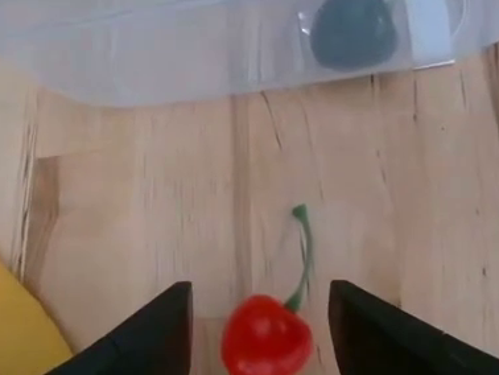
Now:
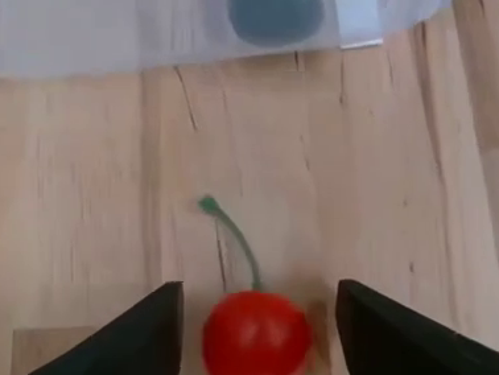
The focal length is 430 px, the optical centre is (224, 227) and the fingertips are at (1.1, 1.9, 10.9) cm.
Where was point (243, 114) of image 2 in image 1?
[323, 131]
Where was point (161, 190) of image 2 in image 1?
[251, 200]
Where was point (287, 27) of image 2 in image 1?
[363, 54]
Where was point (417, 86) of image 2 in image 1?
[490, 102]
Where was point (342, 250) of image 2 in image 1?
[415, 254]
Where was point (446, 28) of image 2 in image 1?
out of view
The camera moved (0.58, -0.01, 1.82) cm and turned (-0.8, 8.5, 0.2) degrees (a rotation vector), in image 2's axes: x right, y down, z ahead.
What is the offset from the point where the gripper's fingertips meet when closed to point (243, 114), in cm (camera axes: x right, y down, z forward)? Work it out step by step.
Same point in image 1: (323, 131)
Lens distortion: small
Without the rotation = (323, 131) rotated by (0.8, -8.5, -0.2) degrees = (257, 127)
Parallax in x = 257 - 243 = 14 px
Pixels from centre = 257 - 224 = 33 px
Depth = (focal length * move right - pixels from centre * move ahead) / parallax = (430 * 0.58 - 33 * 1.82) / 14 = (249.4 - 60.06) / 14 = 189.34 / 14 = 13.5 cm
Right of the camera = (x - centre x) * depth / focal length = (243 - 224) * 13.5 / 430 = 0.6 cm
Down from the camera = (y - centre y) * depth / focal length = (114 - 227) * 13.5 / 430 = -3.5 cm
Offset = (right, down, depth) - fingertips = (0.6, -3.5, 13.5) - (1.1, 1.9, 10.9) = (-0.5, -5.4, 2.6) cm
Is that point where the fingertips would close? no
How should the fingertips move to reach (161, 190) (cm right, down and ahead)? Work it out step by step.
Same point in image 1: (251, 200)
Lens distortion: small
Without the rotation = (251, 200) rotated by (0.8, -8.5, -0.2) degrees = (187, 194)
Parallax in x = 187 - 161 = 26 px
Pixels from centre = 187 - 224 = -37 px
Depth = (focal length * move right - pixels from centre * move ahead) / parallax = (430 * 0.58 - (-37) * 1.82) / 26 = (249.4 - (-67.34)) / 26 = 316.74 / 26 = 12.2 cm
Right of the camera = (x - centre x) * depth / focal length = (161 - 224) * 12.2 / 430 = -1.8 cm
Down from the camera = (y - centre y) * depth / focal length = (190 - 227) * 12.2 / 430 = -1.0 cm
Offset = (right, down, depth) - fingertips = (-1.8, -1.0, 12.2) - (1.1, 1.9, 10.9) = (-2.9, -2.9, 1.3) cm
Is that point where the fingertips would close? no
